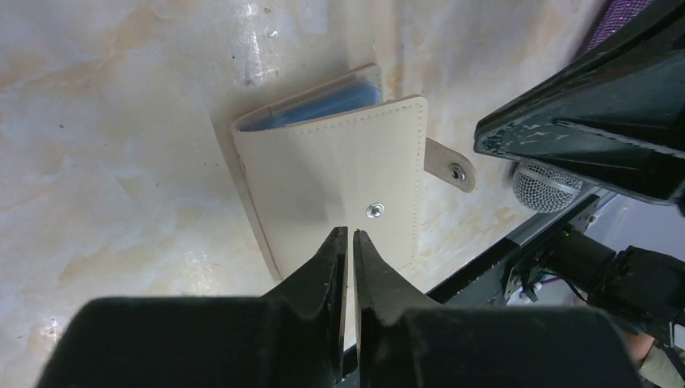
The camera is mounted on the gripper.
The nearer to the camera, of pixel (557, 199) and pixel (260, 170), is pixel (260, 170).
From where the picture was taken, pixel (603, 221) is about 59.1 cm away.
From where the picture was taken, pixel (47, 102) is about 10.1 cm away.
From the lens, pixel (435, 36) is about 17.8 cm away.
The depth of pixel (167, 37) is 11.1 cm.
